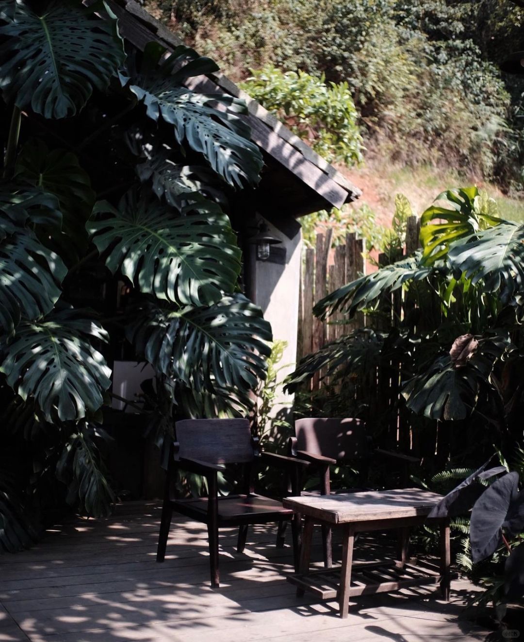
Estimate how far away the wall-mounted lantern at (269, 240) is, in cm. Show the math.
Endpoints: (263, 221), (263, 261)
Actual size ≈ 32.1 cm
Size in pixels = 261 − 221 = 40 px
Focal length ≈ 720 px
Depth = focal length × actual size / size in pixels = 720 × 32.1 / 40 = 577.8 cm
